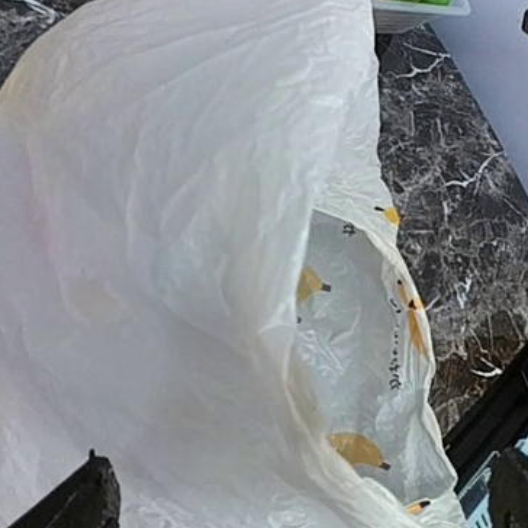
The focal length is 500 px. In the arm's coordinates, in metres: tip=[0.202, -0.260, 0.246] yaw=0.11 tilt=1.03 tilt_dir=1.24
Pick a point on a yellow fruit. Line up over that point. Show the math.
Yellow fruit: at (363, 444)
Spot straight below the gripper: (88, 454)
Offset right in the picture ≈ 0.161 m
Offset up in the picture ≈ 0.011 m
Picture right, in the arm's axes = (cos(yaw), sin(yaw)) = (cos(0.11), sin(0.11)) = (0.994, 0.110)
Picture up, in the arm's axes = (-sin(yaw), cos(yaw)) = (-0.110, 0.994)
Move = offset right * picture right + offset up * picture up = 0.161 * (0.994, 0.110) + 0.011 * (-0.110, 0.994) = (0.159, 0.029) m
New position = tip + move = (0.202, -0.260) + (0.159, 0.029) = (0.361, -0.231) m
Distance to move = sqrt(0.159^2 + 0.029^2) = 0.162 m
Lined up to begin with (within 0.02 m)? 0.162 >= 0.02, so no
